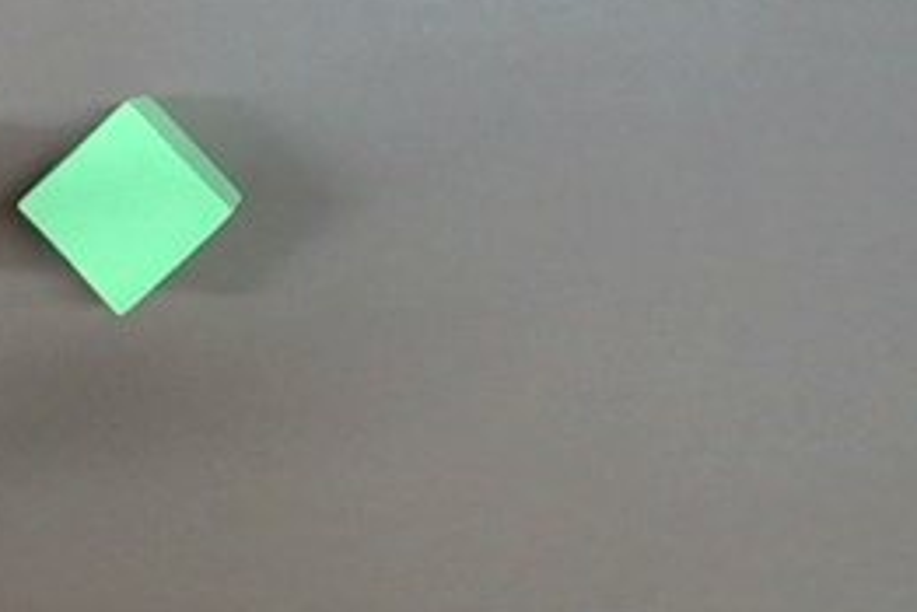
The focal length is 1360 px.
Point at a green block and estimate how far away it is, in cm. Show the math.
Pixel: (134, 197)
Opposite edges: (79, 144), (183, 258)
Size in pixels = √((183 − 79)² + (258 − 144)²) = 154 px
Real size ≈ 5.9 cm
Distance from the camera = focal length × real size ÷ size in pixels = 1360 × 5.9 ÷ 154 = 52.1 cm
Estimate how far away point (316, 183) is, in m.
0.577
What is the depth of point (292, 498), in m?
0.591
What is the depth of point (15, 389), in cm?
58.8
